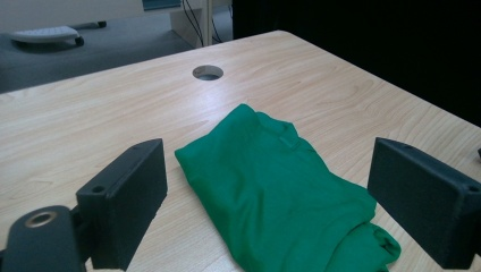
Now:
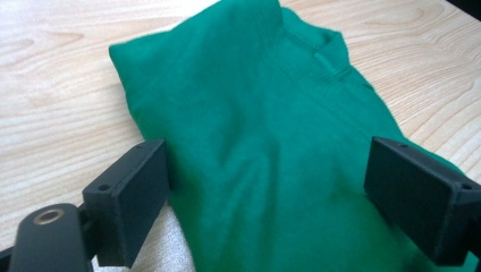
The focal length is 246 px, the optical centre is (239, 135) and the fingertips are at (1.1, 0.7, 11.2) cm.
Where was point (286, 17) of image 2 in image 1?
[262, 118]
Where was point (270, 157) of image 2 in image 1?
[258, 196]
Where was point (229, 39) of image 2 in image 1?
[232, 138]
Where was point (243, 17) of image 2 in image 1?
[237, 125]
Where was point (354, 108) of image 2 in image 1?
[302, 165]
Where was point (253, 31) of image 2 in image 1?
[244, 131]
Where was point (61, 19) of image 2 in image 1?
[141, 135]
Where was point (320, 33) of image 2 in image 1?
[281, 124]
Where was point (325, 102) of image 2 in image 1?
[286, 164]
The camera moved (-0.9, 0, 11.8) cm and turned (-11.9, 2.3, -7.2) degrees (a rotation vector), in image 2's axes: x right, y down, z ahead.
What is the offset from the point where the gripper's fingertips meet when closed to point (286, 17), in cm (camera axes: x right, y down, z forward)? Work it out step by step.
Match in image 1: (262, 118)
Lens distortion: small
With the camera's turn undone = (262, 118) rotated by (11.9, -2.3, 7.2) degrees = (258, 68)
Disparity in y = 68 − 17 = 51 px
Pixels from centre = 68 − 135 = -67 px
Depth = (focal length × move down − pixels from centre × move ahead) ÷ disparity = (246 × 0 − (-67) × 11.8) ÷ 51 = (0 − (-790.6)) ÷ 51 = 790.6 ÷ 51 = 15.5 cm
Right of the camera = (x − centre x) × depth ÷ focal length = (286 − 239) × 15.5 ÷ 246 = 3.0 cm
Down from the camera = (y − centre y) × depth ÷ focal length = (17 − 135) × 15.5 ÷ 246 = -7.4 cm
From the fingertips = (right, down, depth) − fingertips = (3.0, -7.4, 15.5) − (1.1, 0.7, 11.2) = (1.9, -8.1, 4.3) cm
Between the fingers? no
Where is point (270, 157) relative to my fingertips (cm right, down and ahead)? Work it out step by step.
Match in image 1: (258, 196)
Lens distortion: small
With the camera's turn undone = (258, 196) rotated by (11.9, -2.3, 7.2) degrees = (243, 145)
Disparity in x = 243 − 270 = -27 px
Pixels from centre = 243 − 239 = 4 px
Depth = (focal length × move right − pixels from centre × move ahead) ÷ disparity = (246 × (-0.9) − 4 × 11.8) ÷ (-27) = (-221.4 − 47.2) ÷ (-27) = -268.6 ÷ (-27) = 9.9 cm
Right of the camera = (x − centre x) × depth ÷ focal length = (270 − 239) × 9.9 ÷ 246 = 1.2 cm
Down from the camera = (y − centre y) × depth ÷ focal length = (157 − 135) × 9.9 ÷ 246 = 0.9 cm
From the fingertips = (right, down, depth) − fingertips = (1.2, 0.9, 9.9) − (1.1, 0.7, 11.2) = (0.1, 0.2, -1.3) cm
Between the fingers? yes
